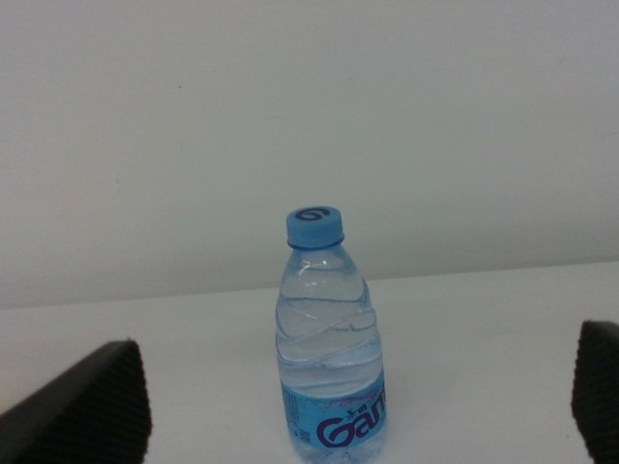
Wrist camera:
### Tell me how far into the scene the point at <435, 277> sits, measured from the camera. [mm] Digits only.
588

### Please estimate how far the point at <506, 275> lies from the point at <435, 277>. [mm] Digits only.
70

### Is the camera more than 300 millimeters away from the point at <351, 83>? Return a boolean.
true

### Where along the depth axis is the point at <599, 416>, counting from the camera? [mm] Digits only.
107

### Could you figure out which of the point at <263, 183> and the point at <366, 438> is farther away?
point at <263, 183>

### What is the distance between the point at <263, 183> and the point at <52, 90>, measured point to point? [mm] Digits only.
223

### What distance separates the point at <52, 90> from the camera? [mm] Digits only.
583

